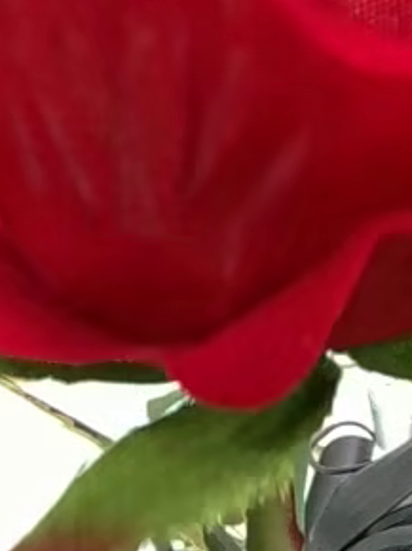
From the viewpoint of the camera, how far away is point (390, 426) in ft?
0.877

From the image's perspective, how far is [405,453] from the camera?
0.241 metres

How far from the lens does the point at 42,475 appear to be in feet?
1.781

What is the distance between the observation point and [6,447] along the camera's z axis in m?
0.563
